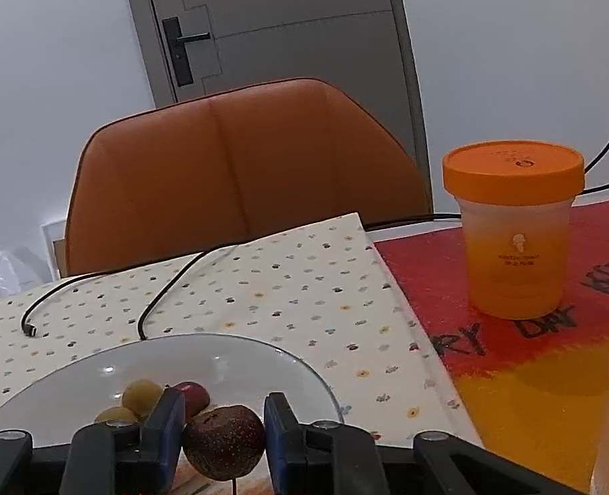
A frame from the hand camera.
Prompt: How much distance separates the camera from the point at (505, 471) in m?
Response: about 0.076 m

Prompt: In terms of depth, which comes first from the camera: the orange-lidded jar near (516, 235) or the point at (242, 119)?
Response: the orange-lidded jar near (516, 235)

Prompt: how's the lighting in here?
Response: it's fairly even and a bit dim, but everything is easy to make out.

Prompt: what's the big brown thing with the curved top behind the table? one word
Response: chair

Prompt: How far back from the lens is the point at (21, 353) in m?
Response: about 0.385 m

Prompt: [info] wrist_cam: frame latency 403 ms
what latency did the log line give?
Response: 403 ms

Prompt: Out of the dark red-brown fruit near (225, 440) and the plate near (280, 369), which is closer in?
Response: the dark red-brown fruit

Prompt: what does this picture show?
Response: a gripper holds a dark red-brown round fruit over a white plate with more fruit on it, on a table with a patterned cloth, an orange-lidded jar and a brown chair behind.

